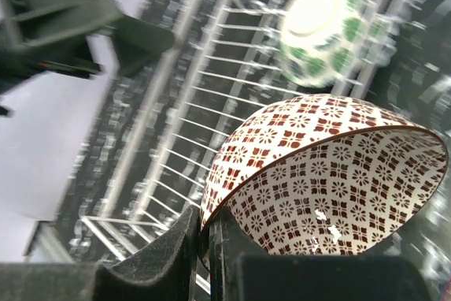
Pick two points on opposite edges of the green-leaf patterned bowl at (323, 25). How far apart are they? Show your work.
Real span ~ 8.6 cm
Edges: (280, 36), (361, 36)
Span in the image = 361 - 280 = 81 px
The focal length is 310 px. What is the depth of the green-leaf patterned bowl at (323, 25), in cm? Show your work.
Distance = focal length * real span / span in the image = 310 * 8.6 / 81 = 32.9 cm
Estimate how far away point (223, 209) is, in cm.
13.2
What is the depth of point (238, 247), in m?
0.090
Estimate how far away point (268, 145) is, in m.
0.107
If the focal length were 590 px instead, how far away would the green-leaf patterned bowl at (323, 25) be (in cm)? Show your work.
Distance = focal length * real span / span in the image = 590 * 8.6 / 81 = 62.6 cm
